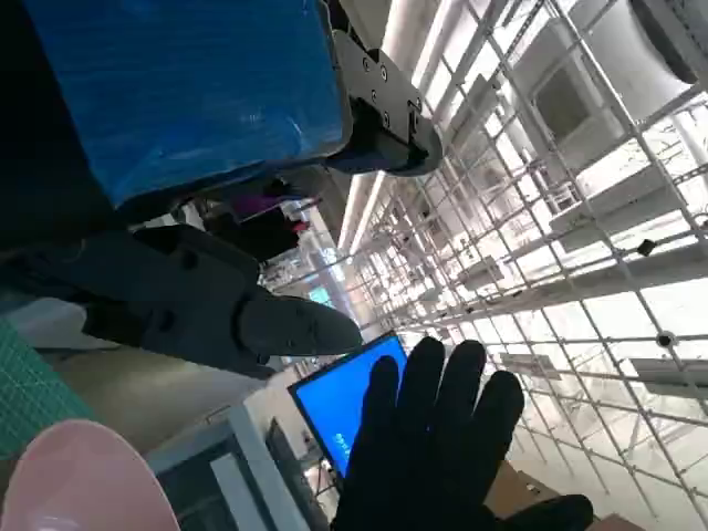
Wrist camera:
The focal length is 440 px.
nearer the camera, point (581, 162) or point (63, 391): point (63, 391)
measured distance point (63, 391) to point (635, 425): 4.17 meters
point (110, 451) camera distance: 0.31 meters
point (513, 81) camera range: 2.96 meters
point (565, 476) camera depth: 4.63 meters
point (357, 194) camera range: 5.29 meters
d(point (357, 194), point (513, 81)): 2.58 meters
